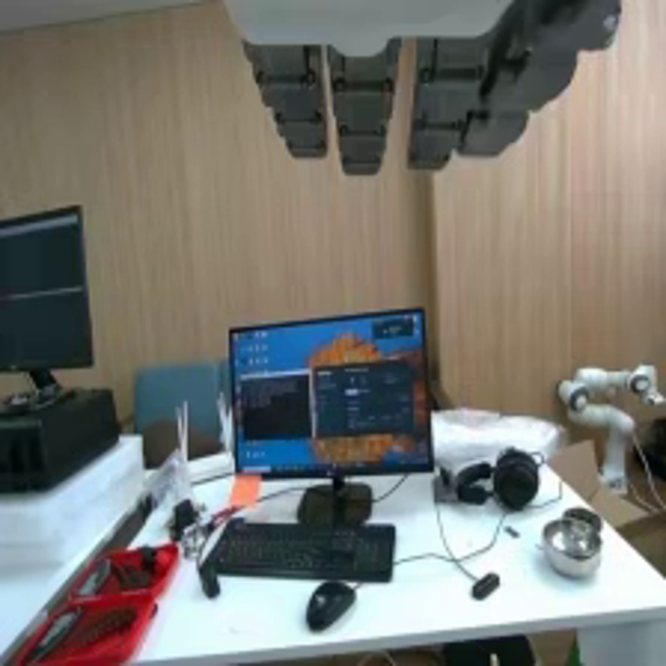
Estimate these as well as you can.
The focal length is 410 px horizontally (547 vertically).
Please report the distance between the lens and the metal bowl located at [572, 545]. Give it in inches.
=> The distance from the camera to the metal bowl located at [572, 545] is 31.9in.
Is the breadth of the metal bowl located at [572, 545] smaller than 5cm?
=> No.
